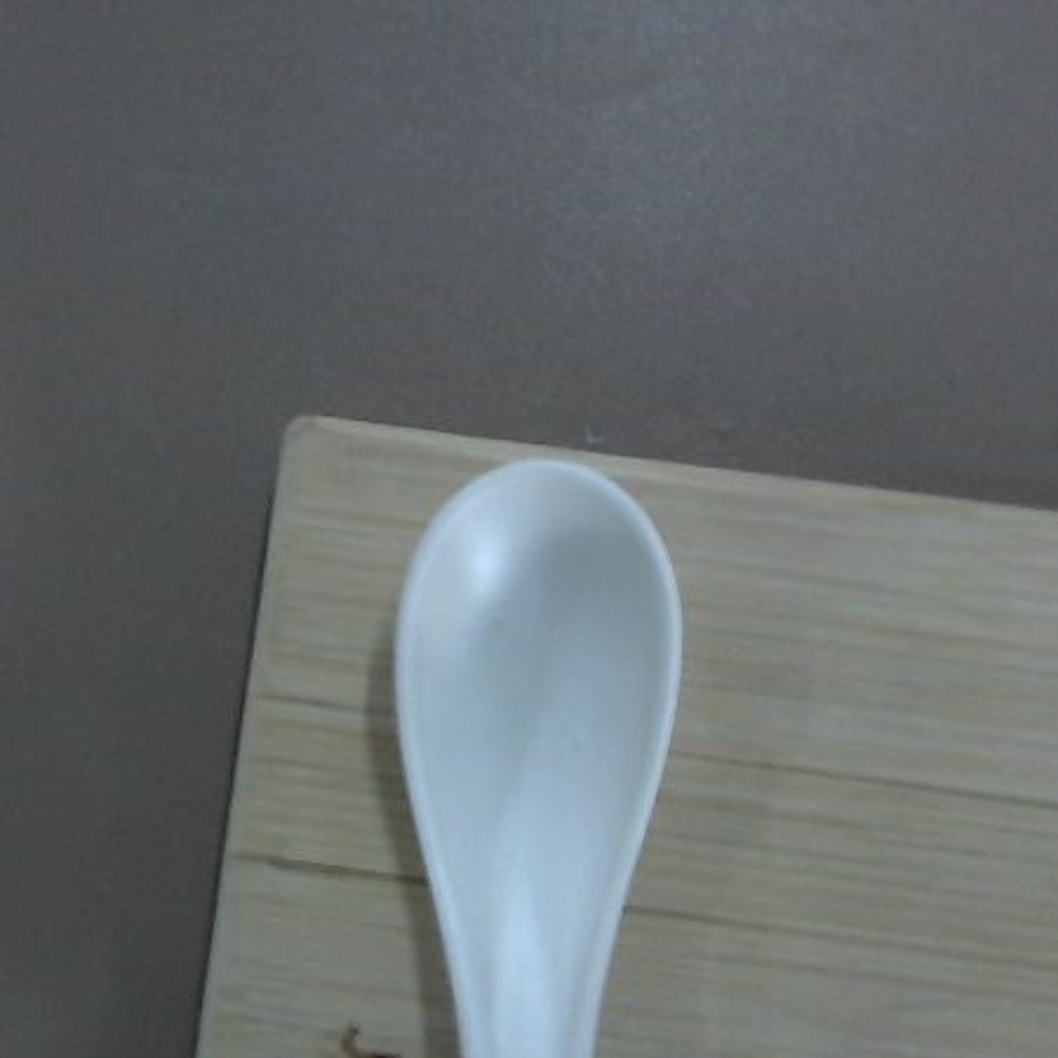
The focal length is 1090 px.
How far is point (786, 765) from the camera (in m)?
0.153
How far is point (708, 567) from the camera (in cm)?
15.5
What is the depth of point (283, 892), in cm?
15.3
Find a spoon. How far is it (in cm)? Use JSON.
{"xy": [537, 659], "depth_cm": 15.0}
